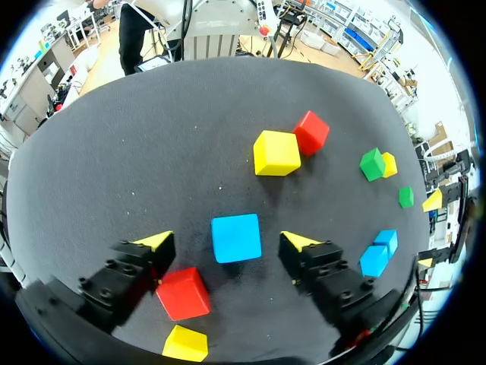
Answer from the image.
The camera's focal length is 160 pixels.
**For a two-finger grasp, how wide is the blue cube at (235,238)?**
3.0 centimeters.

